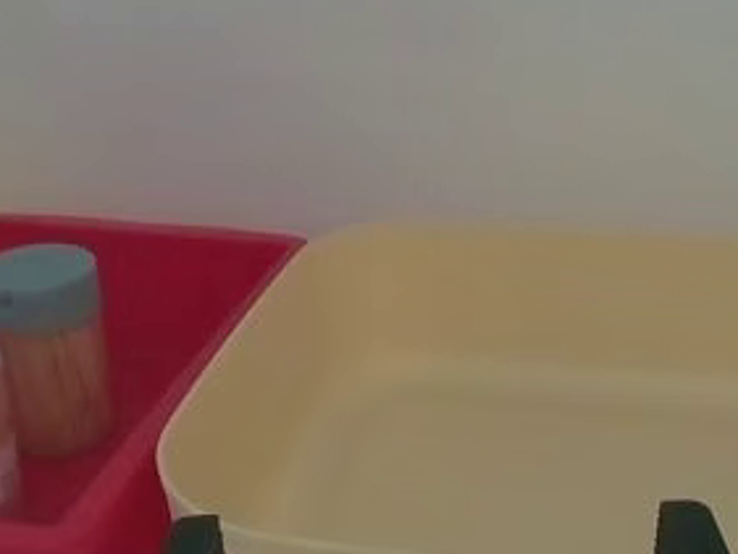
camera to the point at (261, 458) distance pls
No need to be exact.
40 cm.
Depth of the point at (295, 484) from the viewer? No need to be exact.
42 cm.
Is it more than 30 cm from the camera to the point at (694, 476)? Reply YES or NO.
YES.
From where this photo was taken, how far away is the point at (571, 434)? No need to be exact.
46 cm.
